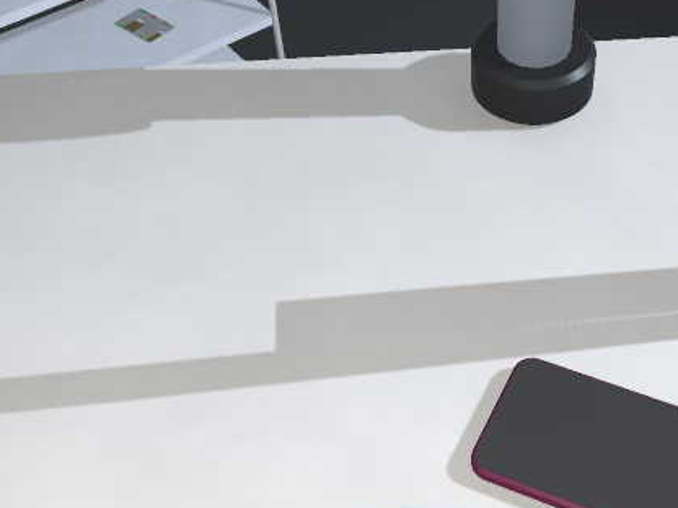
In this picture, how far from the camera is the phone @ (647, 469)?
[A] 46.2 centimeters
[B] 70.7 centimeters
[A]
Camera-to-spot at (444, 443) range?
[A] 112.1 centimeters
[B] 49.3 centimeters
[C] 74.3 centimeters
[D] 169.2 centimeters
[B]
Looking at this photo, would you say the spot at (502, 461) is nearer to the camera than the spot at (628, 145)?
[A] Yes
[B] No
[A]
At what distance from the camera does the spot at (569, 411) appear?
[A] 48.7 centimeters
[B] 34.5 centimeters
[A]
What's the distance from my viewpoint to the spot at (284, 393)?
[A] 450.2 centimeters
[B] 52.2 centimeters
[C] 219.6 centimeters
[D] 107.1 centimeters
[B]
